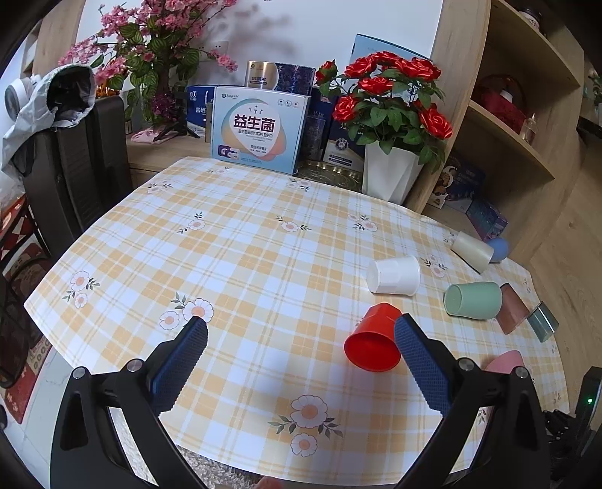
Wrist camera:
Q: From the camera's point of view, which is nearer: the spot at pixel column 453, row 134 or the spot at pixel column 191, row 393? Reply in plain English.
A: the spot at pixel column 191, row 393
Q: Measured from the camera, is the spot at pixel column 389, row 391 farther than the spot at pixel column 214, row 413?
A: Yes.
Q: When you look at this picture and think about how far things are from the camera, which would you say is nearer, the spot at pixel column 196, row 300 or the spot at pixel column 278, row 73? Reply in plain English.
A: That's the spot at pixel column 196, row 300.
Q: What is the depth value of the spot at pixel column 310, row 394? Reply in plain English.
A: Somewhere near 0.212 m.
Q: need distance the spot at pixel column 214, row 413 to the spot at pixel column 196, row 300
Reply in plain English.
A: About 0.143 m, straight-line.
